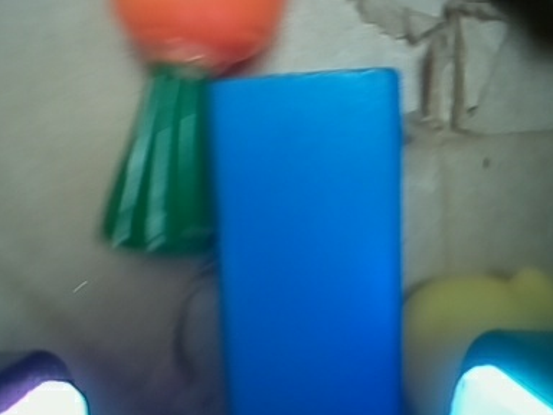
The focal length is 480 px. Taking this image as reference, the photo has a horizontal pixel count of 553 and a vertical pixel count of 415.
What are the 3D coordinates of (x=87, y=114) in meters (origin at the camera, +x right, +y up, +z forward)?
(-0.043, 0.021, 0.106)

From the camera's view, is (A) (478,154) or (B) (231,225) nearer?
(B) (231,225)

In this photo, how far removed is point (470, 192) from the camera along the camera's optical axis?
0.380 ft

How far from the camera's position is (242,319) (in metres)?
0.090

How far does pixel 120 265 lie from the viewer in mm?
110

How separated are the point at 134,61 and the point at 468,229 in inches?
3.48

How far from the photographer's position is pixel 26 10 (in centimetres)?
10.2

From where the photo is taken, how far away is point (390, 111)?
8.8 centimetres

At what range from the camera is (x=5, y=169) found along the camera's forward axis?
10.5 cm

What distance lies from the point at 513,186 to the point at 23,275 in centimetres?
12.0

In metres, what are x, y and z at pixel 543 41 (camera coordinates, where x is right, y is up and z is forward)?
(0.064, 0.040, 0.114)

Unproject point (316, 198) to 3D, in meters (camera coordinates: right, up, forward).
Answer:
(0.007, 0.002, 0.089)

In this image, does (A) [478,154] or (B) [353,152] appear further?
(A) [478,154]

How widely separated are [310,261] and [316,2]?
6.0cm

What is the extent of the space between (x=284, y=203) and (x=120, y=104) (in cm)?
4.7

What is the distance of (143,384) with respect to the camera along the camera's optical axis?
0.113m

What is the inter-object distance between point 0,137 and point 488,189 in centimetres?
11.6

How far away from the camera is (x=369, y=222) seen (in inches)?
3.53

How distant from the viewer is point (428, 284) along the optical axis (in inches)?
4.39

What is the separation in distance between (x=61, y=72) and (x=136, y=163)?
0.031 metres
